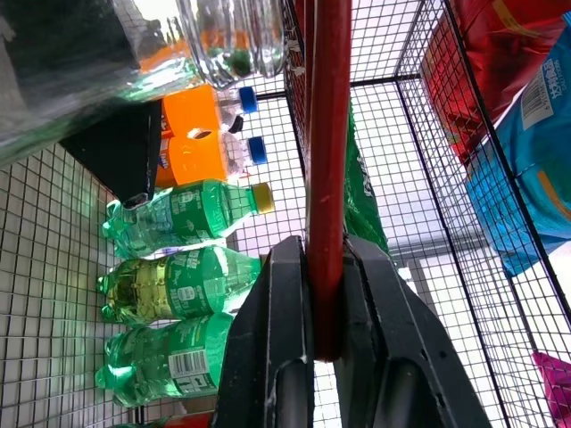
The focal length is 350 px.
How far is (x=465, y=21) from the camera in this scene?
11.27 inches

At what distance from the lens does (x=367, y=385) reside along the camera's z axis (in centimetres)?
6.1

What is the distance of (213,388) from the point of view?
26.3 cm

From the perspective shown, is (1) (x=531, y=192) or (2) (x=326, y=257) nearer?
(2) (x=326, y=257)

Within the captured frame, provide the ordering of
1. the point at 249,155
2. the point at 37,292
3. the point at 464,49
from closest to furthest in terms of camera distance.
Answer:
the point at 37,292
the point at 464,49
the point at 249,155

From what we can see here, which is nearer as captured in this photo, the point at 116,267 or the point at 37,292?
the point at 37,292

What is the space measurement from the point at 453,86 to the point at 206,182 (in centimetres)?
24.6

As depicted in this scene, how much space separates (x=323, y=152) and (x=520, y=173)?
24.6cm

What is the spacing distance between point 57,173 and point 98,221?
6.2 cm

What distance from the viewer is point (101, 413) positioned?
0.275 m

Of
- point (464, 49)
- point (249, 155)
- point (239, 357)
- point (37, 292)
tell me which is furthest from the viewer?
point (249, 155)

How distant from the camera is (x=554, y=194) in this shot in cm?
22.8

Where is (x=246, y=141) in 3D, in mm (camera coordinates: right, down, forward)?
(-35, -77, 375)

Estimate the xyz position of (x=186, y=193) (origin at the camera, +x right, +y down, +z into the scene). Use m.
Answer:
(-0.086, -0.019, 0.323)

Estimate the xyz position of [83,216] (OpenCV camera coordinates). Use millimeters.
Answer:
(-167, 2, 299)

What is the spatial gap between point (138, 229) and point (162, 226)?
2.3 cm

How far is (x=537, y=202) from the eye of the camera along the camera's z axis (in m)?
0.241

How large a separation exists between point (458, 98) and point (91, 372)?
0.389 metres

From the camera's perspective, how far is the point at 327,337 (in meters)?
0.073

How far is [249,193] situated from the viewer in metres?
0.340

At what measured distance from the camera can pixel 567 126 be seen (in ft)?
0.714

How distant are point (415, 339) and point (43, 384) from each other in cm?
25.0

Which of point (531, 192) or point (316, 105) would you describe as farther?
point (531, 192)
